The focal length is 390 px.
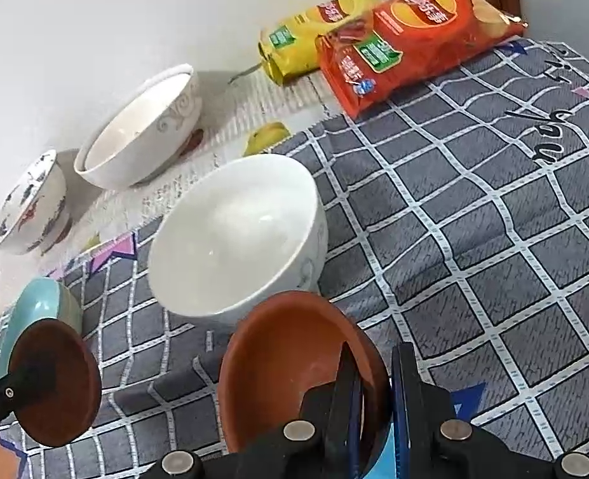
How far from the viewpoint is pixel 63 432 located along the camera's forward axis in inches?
6.64

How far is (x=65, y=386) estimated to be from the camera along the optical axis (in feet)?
0.580

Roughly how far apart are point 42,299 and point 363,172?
0.376 meters

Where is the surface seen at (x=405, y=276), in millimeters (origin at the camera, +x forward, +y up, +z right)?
(214, -21, 62)

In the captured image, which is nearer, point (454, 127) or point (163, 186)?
point (454, 127)

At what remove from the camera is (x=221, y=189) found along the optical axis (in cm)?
28.4

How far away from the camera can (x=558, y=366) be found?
154 mm

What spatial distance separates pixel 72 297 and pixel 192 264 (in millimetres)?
182

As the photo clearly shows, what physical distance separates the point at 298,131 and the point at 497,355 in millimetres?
272

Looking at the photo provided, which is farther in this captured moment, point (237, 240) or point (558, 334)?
point (237, 240)

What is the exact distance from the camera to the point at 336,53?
0.343m

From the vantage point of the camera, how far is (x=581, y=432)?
0.130 meters

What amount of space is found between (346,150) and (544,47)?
0.764 ft

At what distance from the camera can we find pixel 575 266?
17.7 cm

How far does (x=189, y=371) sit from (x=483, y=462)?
0.218 m

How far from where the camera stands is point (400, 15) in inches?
12.70

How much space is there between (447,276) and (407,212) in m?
0.061

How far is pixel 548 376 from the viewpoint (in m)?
0.153

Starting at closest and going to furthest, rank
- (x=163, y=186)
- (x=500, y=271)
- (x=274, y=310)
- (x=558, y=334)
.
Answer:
1. (x=274, y=310)
2. (x=558, y=334)
3. (x=500, y=271)
4. (x=163, y=186)

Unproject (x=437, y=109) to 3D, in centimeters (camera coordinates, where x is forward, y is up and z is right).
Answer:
(31.2, 11.6, 12.0)

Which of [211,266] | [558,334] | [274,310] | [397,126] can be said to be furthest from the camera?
[397,126]

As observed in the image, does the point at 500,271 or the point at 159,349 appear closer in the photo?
the point at 500,271

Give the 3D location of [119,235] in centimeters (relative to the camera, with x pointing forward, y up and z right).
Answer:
(40.8, 0.6, -19.7)
